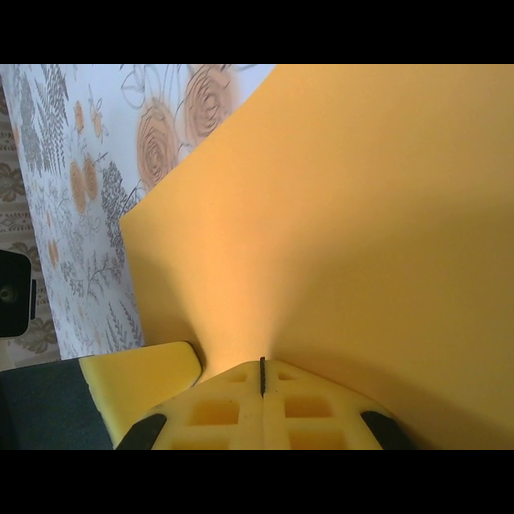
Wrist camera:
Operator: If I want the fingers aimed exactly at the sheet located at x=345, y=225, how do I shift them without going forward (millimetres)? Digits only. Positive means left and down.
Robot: [-17, -49]
